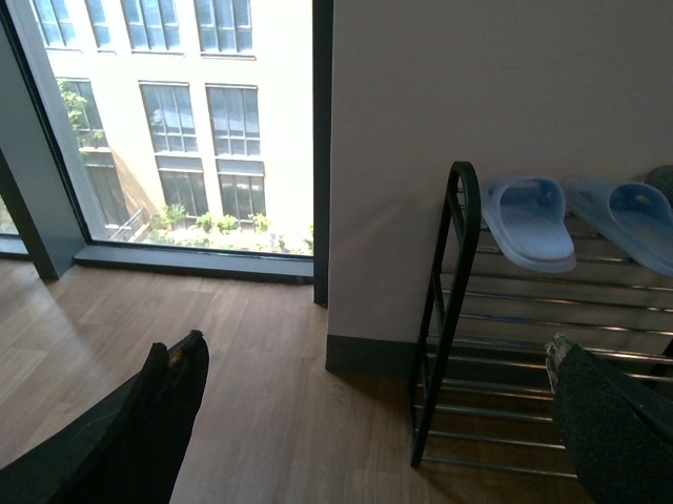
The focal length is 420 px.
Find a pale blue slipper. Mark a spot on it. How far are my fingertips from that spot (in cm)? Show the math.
Where the fingertips would meet: at (372, 346), depth ≈ 10.2 cm
Pale blue slipper: at (522, 205), depth ≈ 54.5 cm
Ahead = object depth − fingertip depth = 54.5 − 10.2 = 44.3 cm
Right of the fingertips ≈ 23.4 cm
Down from the fingertips ≈ -9.0 cm
Total distance = √(ahead² + right² + down²) = √(44.3² + 23.4² + (-9.0)²) = 50.9 cm
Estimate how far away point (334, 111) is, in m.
0.566
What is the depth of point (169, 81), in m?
0.996
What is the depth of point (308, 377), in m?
0.918
